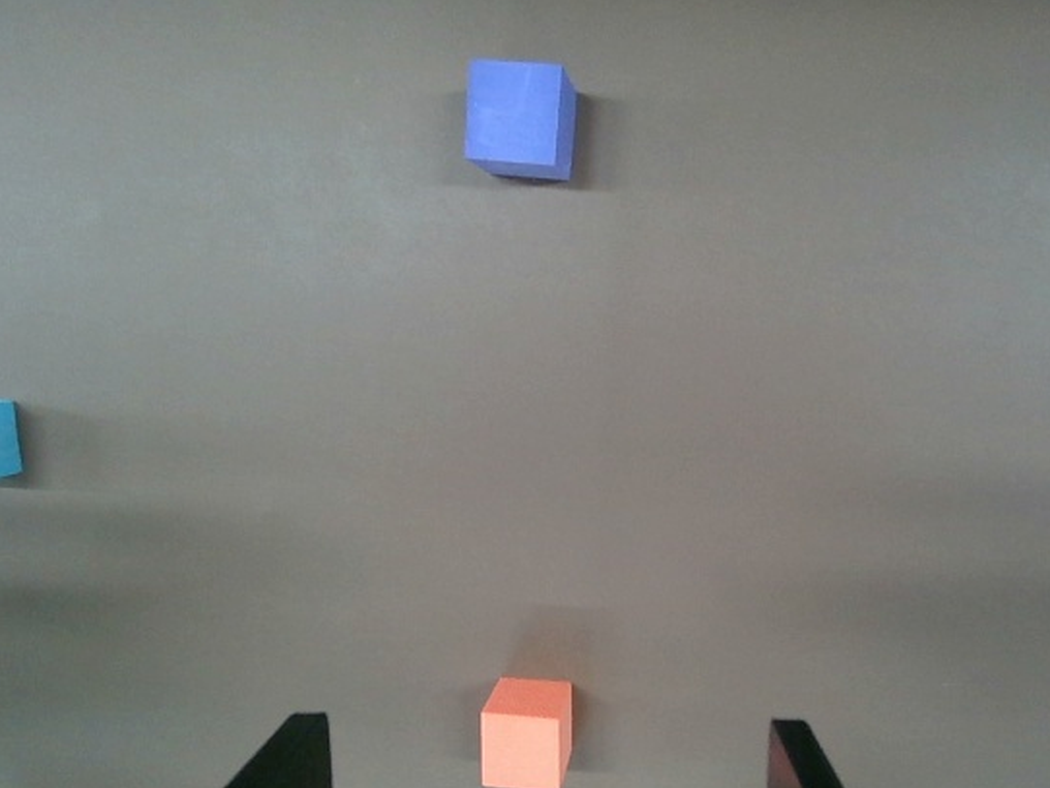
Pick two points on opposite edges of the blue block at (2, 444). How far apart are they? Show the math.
Real size ≈ 6.5 cm
Edges: (2, 399), (2, 479)
Size in pixels = 479 - 399 = 80 px
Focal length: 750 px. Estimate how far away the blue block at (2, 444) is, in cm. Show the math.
Distance from the camera = focal length × real size / size in pixels = 750 × 6.5 / 80 = 60.9 cm
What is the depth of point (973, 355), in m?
0.529
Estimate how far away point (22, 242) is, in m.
0.589
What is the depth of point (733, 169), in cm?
52.2
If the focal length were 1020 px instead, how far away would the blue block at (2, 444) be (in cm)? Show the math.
Distance from the camera = focal length × real size / size in pixels = 1020 × 6.5 / 80 = 82.9 cm
